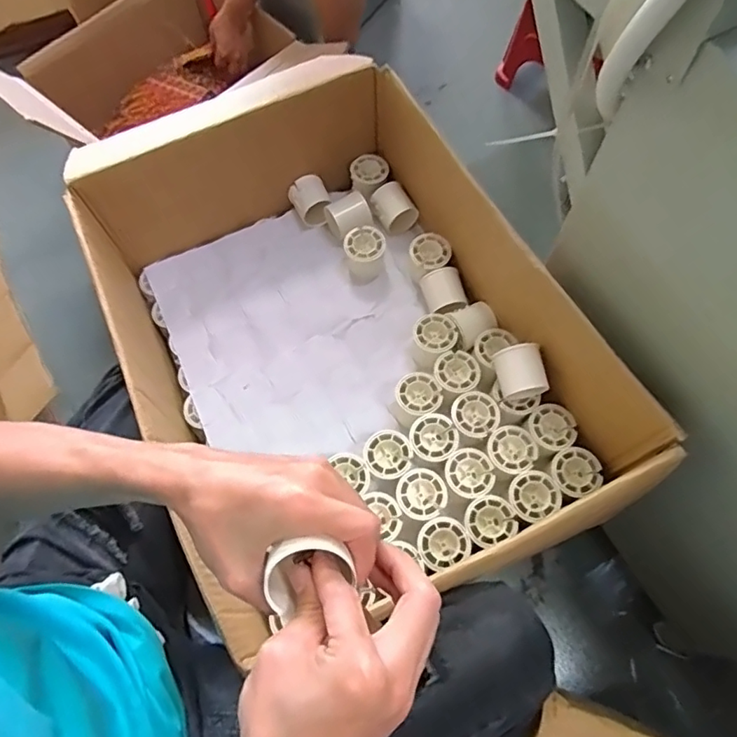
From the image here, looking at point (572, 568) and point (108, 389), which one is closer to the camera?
point (108, 389)

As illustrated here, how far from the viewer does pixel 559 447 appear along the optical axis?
611 mm

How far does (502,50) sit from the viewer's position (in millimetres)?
1304

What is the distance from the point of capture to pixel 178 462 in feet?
1.079

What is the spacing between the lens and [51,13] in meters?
1.309

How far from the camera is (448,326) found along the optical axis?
0.679 meters

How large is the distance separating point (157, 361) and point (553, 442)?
0.509m

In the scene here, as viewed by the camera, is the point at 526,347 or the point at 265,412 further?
the point at 265,412

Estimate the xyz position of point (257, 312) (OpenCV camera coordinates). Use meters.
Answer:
(-0.153, -0.077, 0.747)

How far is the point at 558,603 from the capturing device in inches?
32.46

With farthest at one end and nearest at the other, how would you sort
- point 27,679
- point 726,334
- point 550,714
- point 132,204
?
1. point 132,204
2. point 726,334
3. point 550,714
4. point 27,679

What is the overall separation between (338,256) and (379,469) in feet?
1.095

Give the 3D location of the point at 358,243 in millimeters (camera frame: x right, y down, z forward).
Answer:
(-14, -168, 727)

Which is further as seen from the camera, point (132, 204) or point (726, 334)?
point (132, 204)

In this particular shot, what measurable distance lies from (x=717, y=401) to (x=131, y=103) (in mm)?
1256

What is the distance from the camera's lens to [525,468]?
0.603 m

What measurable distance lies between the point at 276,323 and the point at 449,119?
0.789 metres

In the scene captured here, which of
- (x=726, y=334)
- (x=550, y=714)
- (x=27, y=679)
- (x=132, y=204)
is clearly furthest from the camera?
(x=132, y=204)

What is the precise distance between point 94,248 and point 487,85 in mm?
1016

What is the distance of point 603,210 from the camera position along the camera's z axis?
0.586 m

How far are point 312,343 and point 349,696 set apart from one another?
521 millimetres

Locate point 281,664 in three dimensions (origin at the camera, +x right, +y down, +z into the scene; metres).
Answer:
(-0.041, 0.142, 0.260)

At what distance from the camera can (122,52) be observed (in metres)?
1.158
